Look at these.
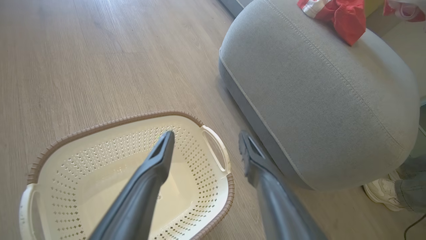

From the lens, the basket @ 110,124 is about 11.1 inches away.
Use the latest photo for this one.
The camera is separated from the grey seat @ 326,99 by 14.0 inches.
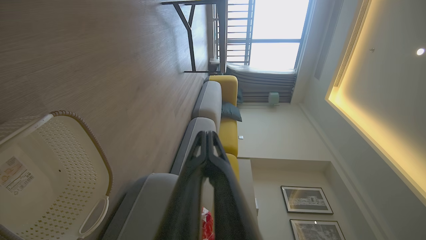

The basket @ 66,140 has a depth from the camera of 16.3 inches.
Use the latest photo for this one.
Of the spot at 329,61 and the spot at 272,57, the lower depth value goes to the spot at 329,61.
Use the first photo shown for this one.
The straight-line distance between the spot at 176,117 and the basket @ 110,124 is 4.9 inches.
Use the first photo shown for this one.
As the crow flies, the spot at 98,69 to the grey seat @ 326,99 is 25.1 inches.
